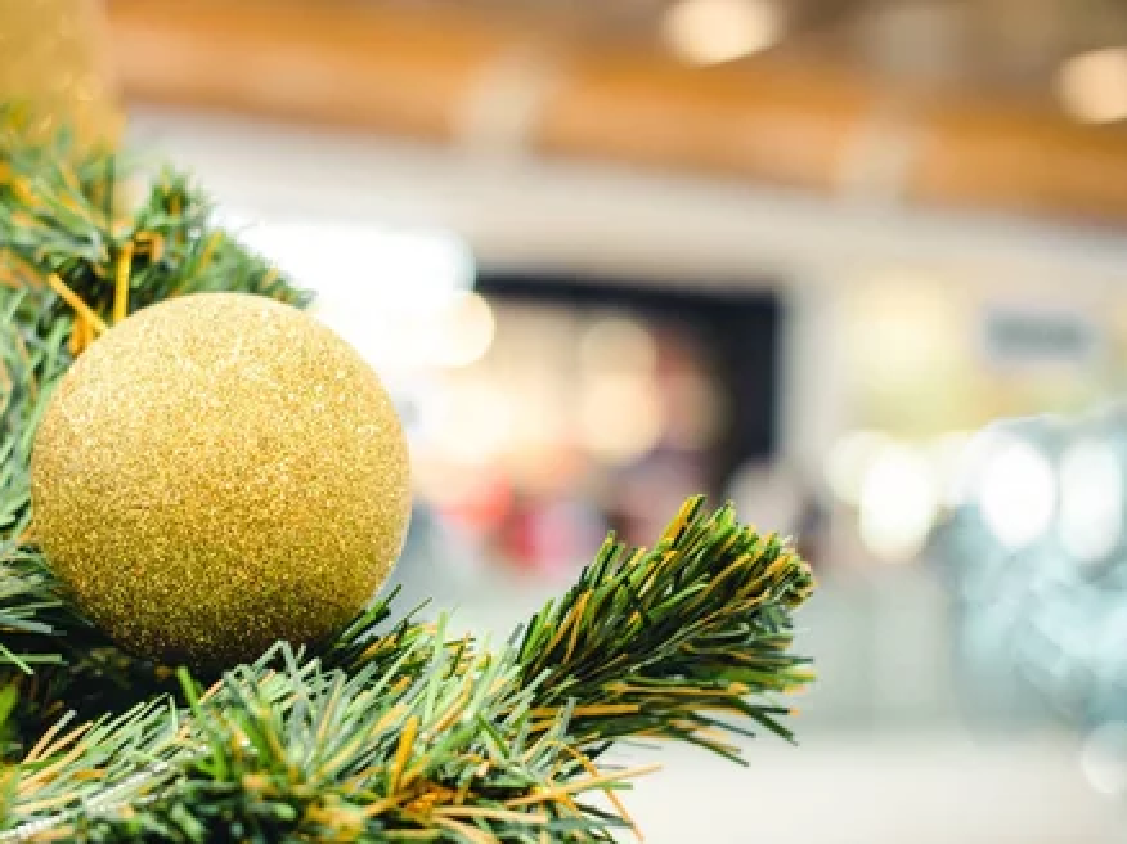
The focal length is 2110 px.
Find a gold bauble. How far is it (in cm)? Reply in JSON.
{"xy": [219, 479], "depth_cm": 44.2}
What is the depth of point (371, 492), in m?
0.455
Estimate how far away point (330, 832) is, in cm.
38.3
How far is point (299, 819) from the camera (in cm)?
38.7
